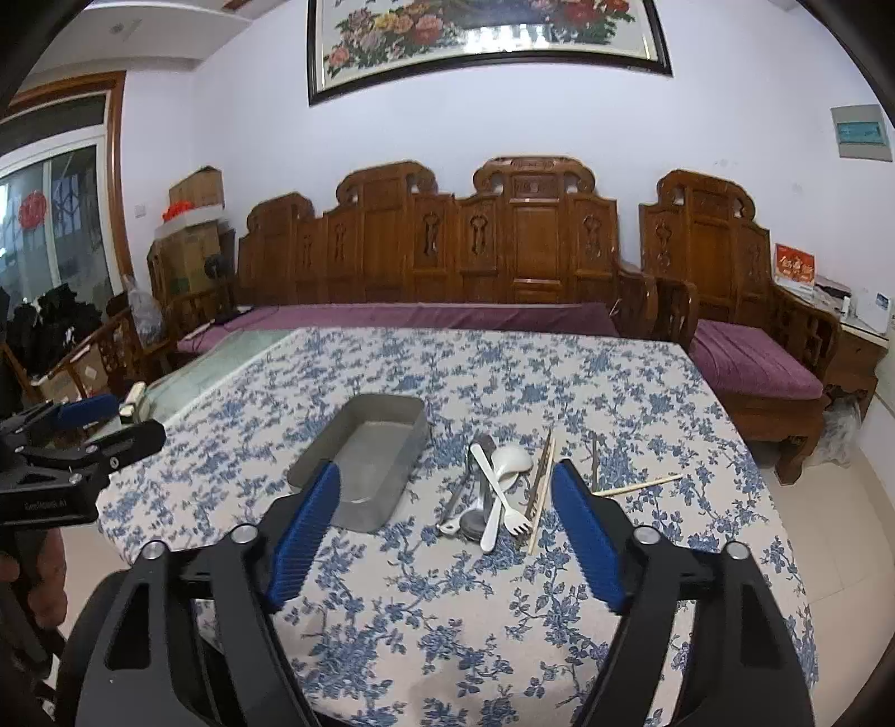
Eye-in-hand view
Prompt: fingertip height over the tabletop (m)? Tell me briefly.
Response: To bring its tips level with the tabletop, the hand must descend 0.219 m.

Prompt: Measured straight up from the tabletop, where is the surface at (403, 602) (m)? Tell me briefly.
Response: Relative to the tabletop, the height of the surface at (403, 602) is 0.000 m.

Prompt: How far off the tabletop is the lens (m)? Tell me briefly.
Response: The camera is 0.312 m above the tabletop.

